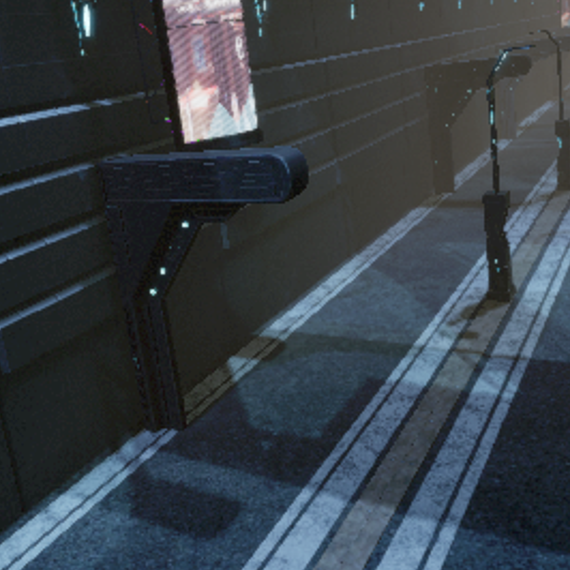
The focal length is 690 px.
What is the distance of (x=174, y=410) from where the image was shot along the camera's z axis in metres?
12.4

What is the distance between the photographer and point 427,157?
1066 inches

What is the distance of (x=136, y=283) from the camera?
1148 cm

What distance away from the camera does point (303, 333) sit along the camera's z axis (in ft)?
52.5

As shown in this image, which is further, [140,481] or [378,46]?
[378,46]

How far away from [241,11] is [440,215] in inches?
463

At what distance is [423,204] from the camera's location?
25.9 metres

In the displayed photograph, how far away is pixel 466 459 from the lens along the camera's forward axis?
35.9 ft

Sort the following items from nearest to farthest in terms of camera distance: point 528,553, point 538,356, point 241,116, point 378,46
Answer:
point 528,553, point 538,356, point 241,116, point 378,46

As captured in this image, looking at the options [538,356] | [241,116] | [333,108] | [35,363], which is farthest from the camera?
[333,108]

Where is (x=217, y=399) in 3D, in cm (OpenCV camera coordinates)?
(-135, 214, 1346)

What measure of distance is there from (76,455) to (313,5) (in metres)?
13.0

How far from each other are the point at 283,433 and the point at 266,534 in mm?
2481

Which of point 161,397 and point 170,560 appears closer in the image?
point 170,560

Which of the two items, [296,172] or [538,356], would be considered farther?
[538,356]

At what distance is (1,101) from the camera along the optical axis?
952cm

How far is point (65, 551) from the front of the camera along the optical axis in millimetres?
9787

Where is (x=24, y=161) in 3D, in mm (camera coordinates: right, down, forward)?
(-3888, -1851, 9741)

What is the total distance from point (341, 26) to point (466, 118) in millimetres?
13777

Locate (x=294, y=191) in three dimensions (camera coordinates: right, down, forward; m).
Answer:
(0.11, -1.35, 9.65)

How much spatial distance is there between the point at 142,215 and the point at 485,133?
91.4 feet

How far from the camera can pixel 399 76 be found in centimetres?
2341

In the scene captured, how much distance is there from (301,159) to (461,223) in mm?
14246
